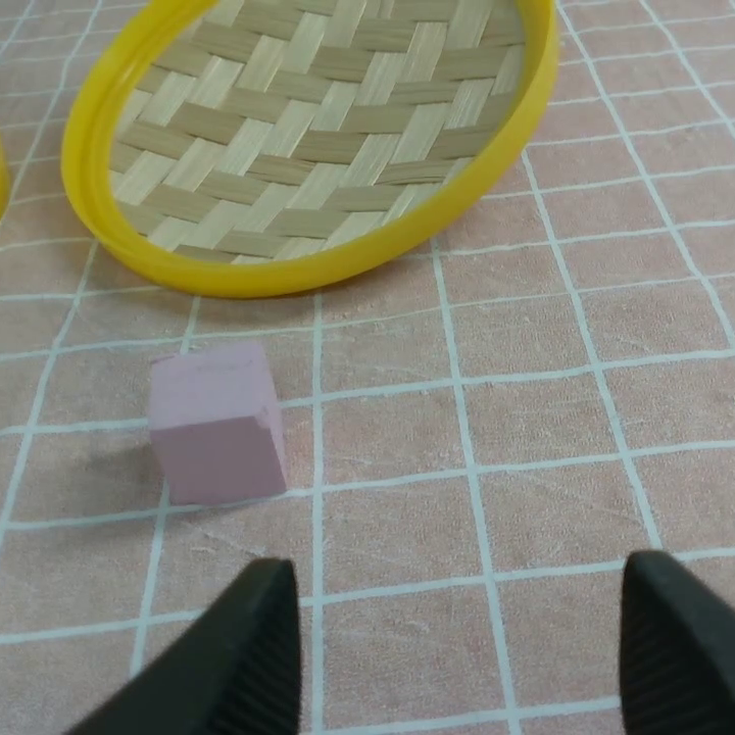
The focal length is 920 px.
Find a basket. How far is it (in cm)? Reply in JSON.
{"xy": [297, 129], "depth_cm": 42.6}
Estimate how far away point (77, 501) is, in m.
0.293
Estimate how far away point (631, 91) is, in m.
0.471
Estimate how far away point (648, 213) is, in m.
0.389
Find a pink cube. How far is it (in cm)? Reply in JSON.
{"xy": [215, 409], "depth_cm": 27.0}
